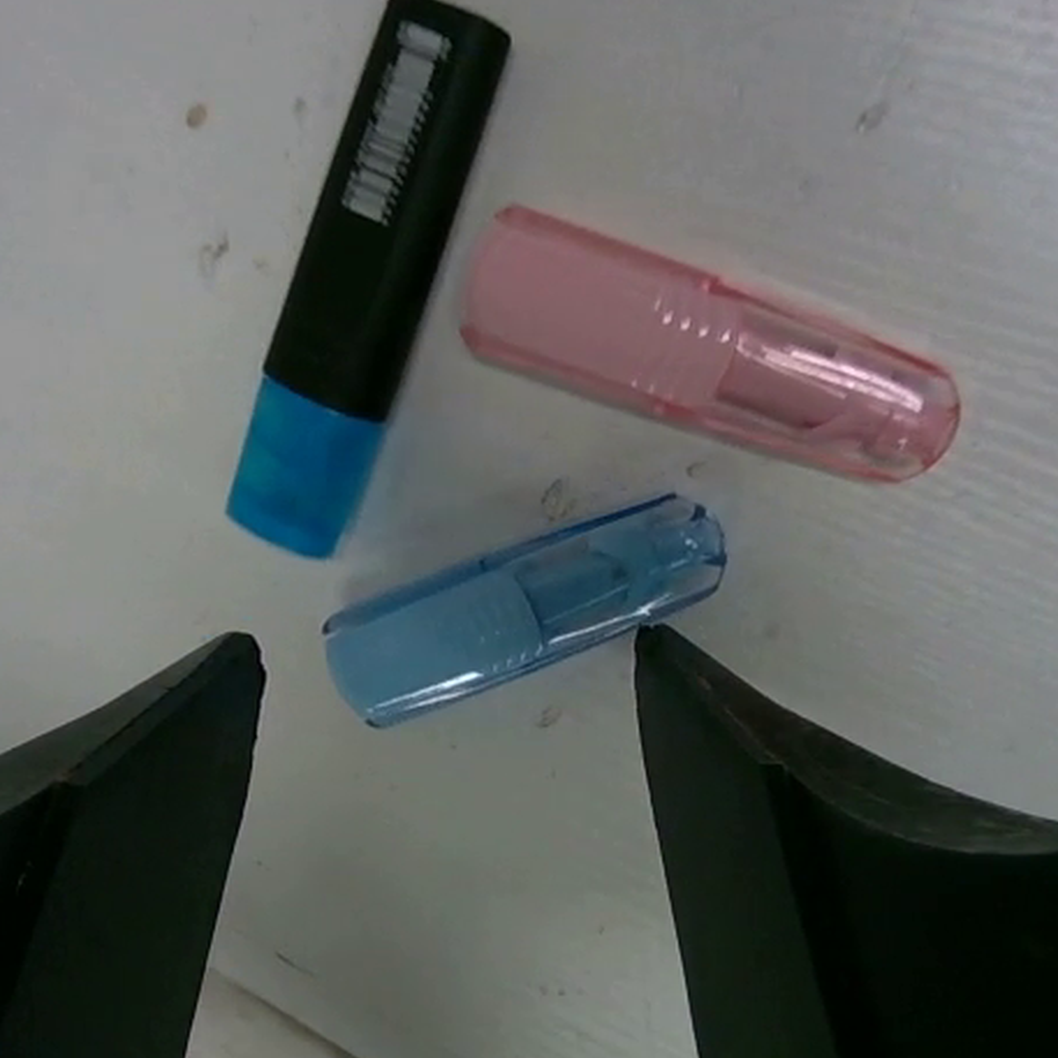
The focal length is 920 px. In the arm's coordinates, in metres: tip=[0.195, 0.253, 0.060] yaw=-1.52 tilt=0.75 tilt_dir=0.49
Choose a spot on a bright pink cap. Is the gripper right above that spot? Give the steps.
Bright pink cap: pixel (591, 313)
Spot straight below the gripper: (502, 606)
Error right in the picture ≈ 0.017 m
Error up in the picture ≈ 0.053 m
Picture right, in the arm's axes = (cos(yaw), sin(yaw)) = (cos(-1.52), sin(-1.52)) = (0.051, -0.999)
Picture up, in the arm's axes = (-sin(yaw), cos(yaw)) = (0.999, 0.051)
Move = error right * picture right + error up * picture up = 0.017 * (0.051, -0.999) + 0.053 * (0.999, 0.051) = (0.054, -0.014) m
Target = tip + move = (0.195, 0.253) + (0.054, -0.014) = (0.249, 0.239) m
Length of the move = sqrt(0.054^2 + (-0.014)^2) = 0.056 m
Lined up (within 0.02 m)? 0.056 >= 0.02, so no
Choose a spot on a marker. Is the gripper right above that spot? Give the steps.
Marker: pixel (424, 93)
Spot straight below the gripper: (502, 606)
Error right in the picture ≈ -0.013 m
Error up in the picture ≈ 0.091 m
Picture right, in the arm's axes = (cos(yaw), sin(yaw)) = (cos(-1.52), sin(-1.52)) = (0.051, -0.999)
Picture up, in the arm's axes = (-sin(yaw), cos(yaw)) = (0.999, 0.051)
Move = error right * picture right + error up * picture up = -0.013 * (0.051, -0.999) + 0.091 * (0.999, 0.051) = (0.090, 0.018) m
Target = tip + move = (0.195, 0.253) + (0.090, 0.018) = (0.285, 0.271) m
Length of the move = sqrt(0.090^2 + 0.018^2) = 0.092 m
Lined up (within 0.02 m)? 0.092 >= 0.02, so no
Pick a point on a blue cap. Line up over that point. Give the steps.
Blue cap: pixel (306, 454)
Spot straight below the gripper: (502, 606)
Error right in the picture ≈ -0.040 m
Error up in the picture ≈ 0.027 m
Picture right, in the arm's axes = (cos(yaw), sin(yaw)) = (cos(-1.52), sin(-1.52)) = (0.051, -0.999)
Picture up, in the arm's axes = (-sin(yaw), cos(yaw)) = (0.999, 0.051)
Move = error right * picture right + error up * picture up = -0.040 * (0.051, -0.999) + 0.027 * (0.999, 0.051) = (0.025, 0.041) m
Target = tip + move = (0.195, 0.253) + (0.025, 0.041) = (0.220, 0.294) m
Length of the move = sqrt(0.025^2 + 0.041^2) = 0.048 m
Lined up to begin with (within 0.02 m)? 0.048 >= 0.02, so no
